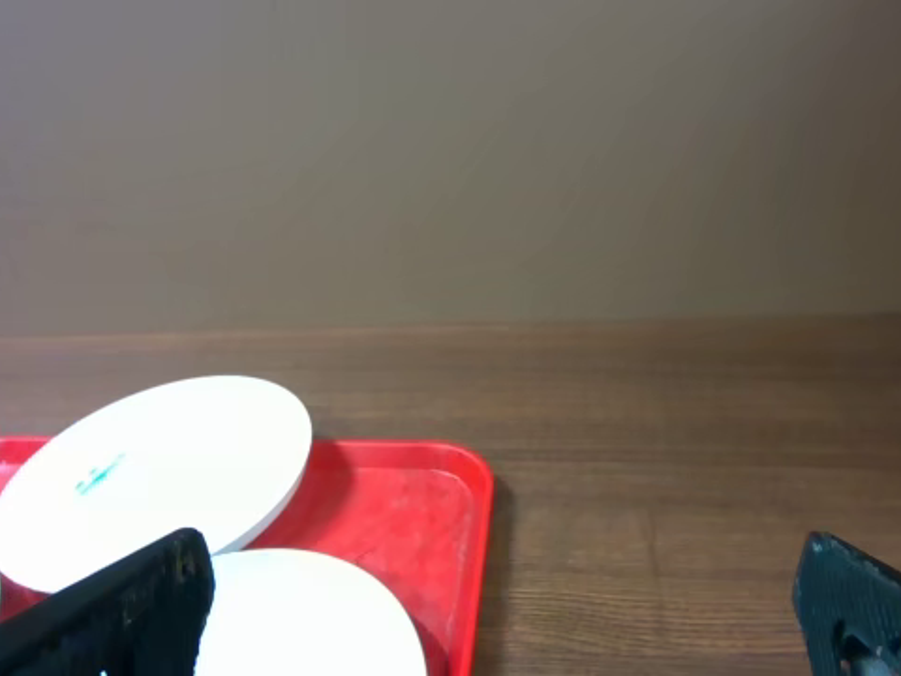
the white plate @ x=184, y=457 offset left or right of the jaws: 222mm to the left
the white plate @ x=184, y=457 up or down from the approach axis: down
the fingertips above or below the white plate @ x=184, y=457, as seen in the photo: below
